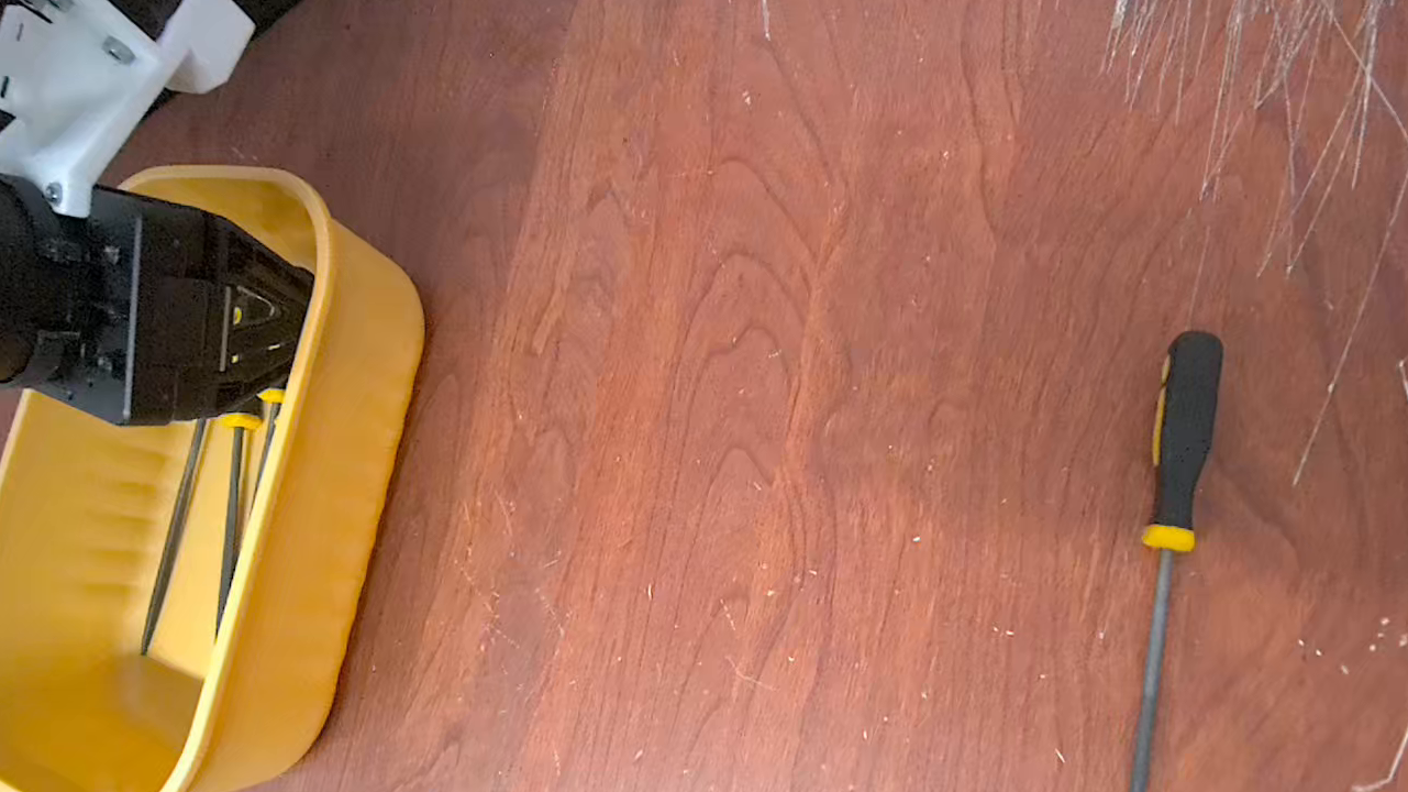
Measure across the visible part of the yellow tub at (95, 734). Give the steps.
Real span ≈ 16.8 cm
Edge pixels: (5, 452), (368, 562)
Span in pixels = √((368 - 5)² + (562 - 452)²) = 379 px
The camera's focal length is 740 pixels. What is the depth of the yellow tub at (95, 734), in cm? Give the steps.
Depth = focal length · real span / span in pixels = 740 · 16.8 / 379 = 32.8 cm
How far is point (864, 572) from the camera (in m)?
0.255
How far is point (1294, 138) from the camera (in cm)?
23.7
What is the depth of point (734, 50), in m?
0.311
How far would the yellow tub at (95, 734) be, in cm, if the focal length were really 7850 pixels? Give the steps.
Depth = focal length · real span / span in pixels = 7850 · 16.8 / 379 = 348.0 cm
